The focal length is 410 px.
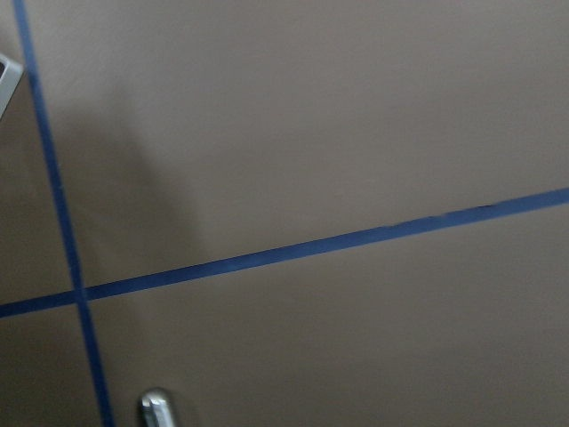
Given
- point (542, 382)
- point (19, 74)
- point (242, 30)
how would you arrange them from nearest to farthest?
point (542, 382)
point (242, 30)
point (19, 74)

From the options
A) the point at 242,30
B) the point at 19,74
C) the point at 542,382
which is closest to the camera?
the point at 542,382

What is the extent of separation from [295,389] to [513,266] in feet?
0.58

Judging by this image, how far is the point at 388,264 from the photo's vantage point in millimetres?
296

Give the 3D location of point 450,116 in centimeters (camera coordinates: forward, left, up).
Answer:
(29.4, -11.8, 7.1)

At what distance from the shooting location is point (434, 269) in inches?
11.47

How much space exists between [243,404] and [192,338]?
0.06m

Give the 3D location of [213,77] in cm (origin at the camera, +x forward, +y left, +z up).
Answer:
(31.9, 5.5, 10.6)

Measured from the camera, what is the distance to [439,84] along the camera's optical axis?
0.29m

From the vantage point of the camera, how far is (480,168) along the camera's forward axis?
0.29 meters

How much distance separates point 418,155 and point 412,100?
0.04 meters

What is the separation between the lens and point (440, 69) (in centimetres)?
29.6

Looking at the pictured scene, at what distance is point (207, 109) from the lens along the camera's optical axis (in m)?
0.32

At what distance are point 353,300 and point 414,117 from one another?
13.9 cm

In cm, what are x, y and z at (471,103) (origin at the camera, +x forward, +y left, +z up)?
(29.2, -13.2, 7.9)

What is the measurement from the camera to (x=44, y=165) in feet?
1.11

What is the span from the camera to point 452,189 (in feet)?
0.96

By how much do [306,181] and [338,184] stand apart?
0.078 feet

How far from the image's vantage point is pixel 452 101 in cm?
29.4

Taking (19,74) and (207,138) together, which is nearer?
(207,138)

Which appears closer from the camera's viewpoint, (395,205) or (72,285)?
(395,205)

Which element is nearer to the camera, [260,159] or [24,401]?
[260,159]

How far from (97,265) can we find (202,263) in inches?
3.42
